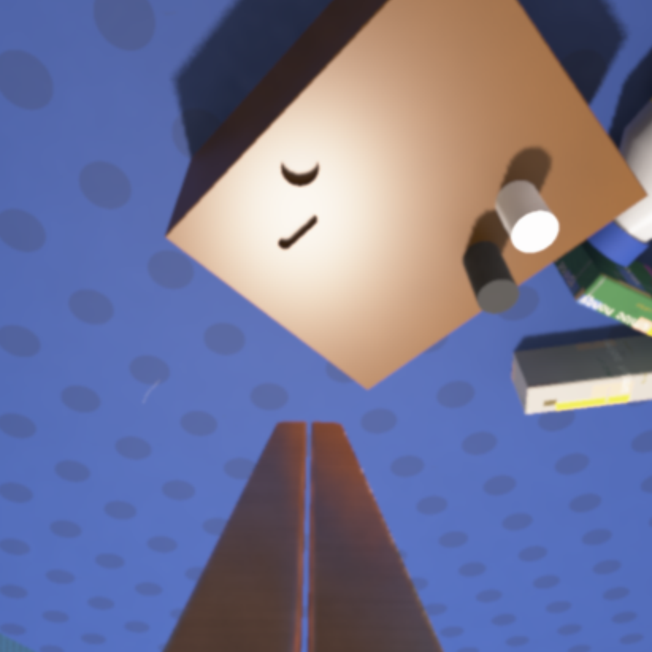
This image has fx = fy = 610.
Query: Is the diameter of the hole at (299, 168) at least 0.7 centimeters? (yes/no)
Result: yes
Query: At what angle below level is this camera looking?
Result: 52 deg
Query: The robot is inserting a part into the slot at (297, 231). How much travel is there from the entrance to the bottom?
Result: 0.5 centimeters
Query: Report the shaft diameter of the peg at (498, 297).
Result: 1.5 centimeters
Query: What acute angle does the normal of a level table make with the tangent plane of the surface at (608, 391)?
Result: 90 deg
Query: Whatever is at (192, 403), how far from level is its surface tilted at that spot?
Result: 0 deg
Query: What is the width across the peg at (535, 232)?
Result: 1.6 centimeters
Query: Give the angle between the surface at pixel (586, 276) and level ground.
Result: 89 deg
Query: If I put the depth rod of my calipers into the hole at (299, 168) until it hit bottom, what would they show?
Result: 0.6 centimeters
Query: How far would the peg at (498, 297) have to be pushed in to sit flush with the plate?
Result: 2.8 centimeters
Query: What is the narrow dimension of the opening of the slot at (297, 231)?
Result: 0.6 centimeters
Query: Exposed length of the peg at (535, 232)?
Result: 2.5 centimeters
